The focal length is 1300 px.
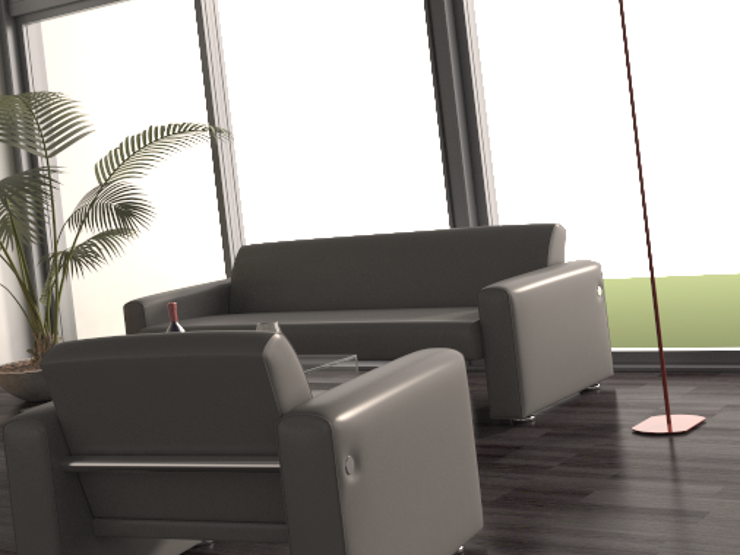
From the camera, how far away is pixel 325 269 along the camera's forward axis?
20.3 feet

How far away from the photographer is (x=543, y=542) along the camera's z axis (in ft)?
11.7

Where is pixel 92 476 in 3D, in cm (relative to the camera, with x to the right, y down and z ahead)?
(-70, 50, 328)

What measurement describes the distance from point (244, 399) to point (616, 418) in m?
2.33

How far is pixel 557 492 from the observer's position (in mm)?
4030

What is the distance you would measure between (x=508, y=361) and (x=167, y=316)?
75.8 inches

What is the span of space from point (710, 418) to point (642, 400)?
17.9 inches

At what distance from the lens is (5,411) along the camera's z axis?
666 centimetres

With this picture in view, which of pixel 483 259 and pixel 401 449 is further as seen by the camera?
pixel 483 259

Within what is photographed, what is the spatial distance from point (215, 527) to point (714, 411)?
238cm

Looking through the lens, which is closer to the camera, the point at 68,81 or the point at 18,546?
the point at 18,546

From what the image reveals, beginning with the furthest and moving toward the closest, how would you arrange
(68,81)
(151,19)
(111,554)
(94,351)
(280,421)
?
(151,19), (68,81), (111,554), (94,351), (280,421)

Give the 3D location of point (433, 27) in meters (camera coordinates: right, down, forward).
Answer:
(0.31, -1.21, 6.20)

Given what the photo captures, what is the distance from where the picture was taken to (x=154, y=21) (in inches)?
360

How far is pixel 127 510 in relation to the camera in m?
3.28

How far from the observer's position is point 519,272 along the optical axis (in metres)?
5.58

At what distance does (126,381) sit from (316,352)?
7.69 ft

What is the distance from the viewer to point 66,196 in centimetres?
843

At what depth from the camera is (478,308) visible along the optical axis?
502cm

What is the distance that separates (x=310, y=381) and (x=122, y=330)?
4.04 metres

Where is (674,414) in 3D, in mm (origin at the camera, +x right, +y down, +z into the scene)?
(1131, 503, 4925)

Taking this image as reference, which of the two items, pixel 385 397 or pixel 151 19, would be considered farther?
pixel 151 19

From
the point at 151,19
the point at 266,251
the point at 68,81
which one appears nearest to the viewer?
the point at 266,251
